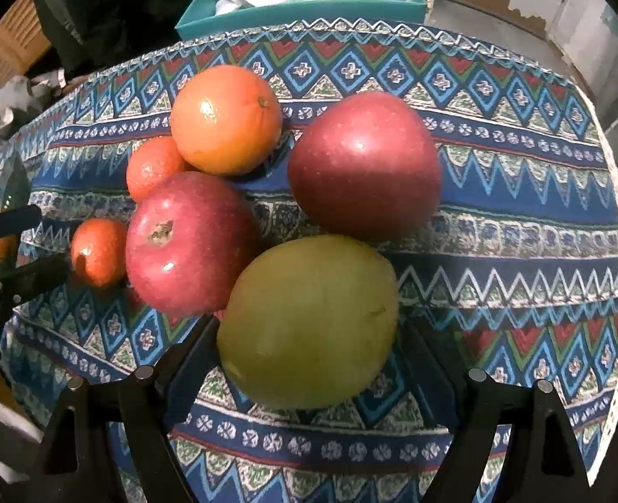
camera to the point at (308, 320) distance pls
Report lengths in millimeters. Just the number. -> 81
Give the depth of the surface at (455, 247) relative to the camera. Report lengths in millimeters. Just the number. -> 138
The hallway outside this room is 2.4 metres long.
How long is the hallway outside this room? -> 2.4 metres
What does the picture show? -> Several round fruits, some red, some orange and one yellowish-green, sit on a blue patterned cloth in front of a black gripper.
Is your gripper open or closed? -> Open
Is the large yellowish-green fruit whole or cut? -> Whole
